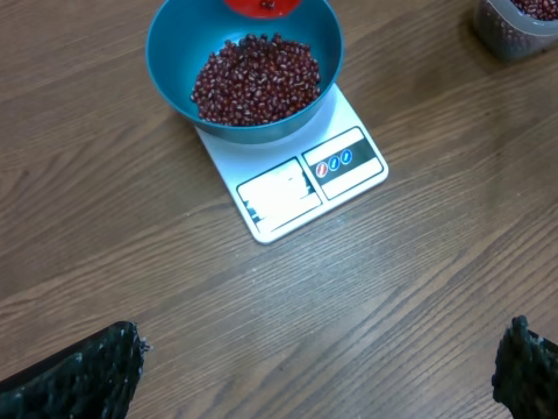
Question: Tell me if the tool tip is pointed at the small white rectangular scale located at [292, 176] with no more than 2 in of miss. Yes or no?
Answer: No

Question: Along the tool's pointing axis, how far past the tip is the blue bowl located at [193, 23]?
Answer: Roughly 12.9 in

Question: Tell me whether the jaws would still fall short of the small white rectangular scale once pushed 5 in along their axis. Yes or no?
Answer: Yes

Question: To reach the container located at [514, 34], how far do I go left or right, up or down, forward or back?
Answer: Right by 7.9 in, up by 2.5 in, forward by 14.6 in

Question: Give me the side offset to the blue bowl, measured from the fingertips.
Answer: Left by 5.0 in

